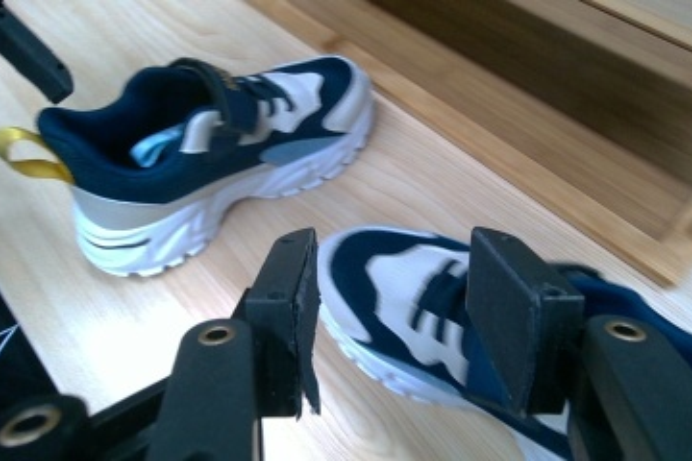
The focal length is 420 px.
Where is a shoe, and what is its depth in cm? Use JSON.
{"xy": [208, 139], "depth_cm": 23.2}
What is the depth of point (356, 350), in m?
0.235
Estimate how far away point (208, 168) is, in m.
0.244
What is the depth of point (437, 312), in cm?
19.9
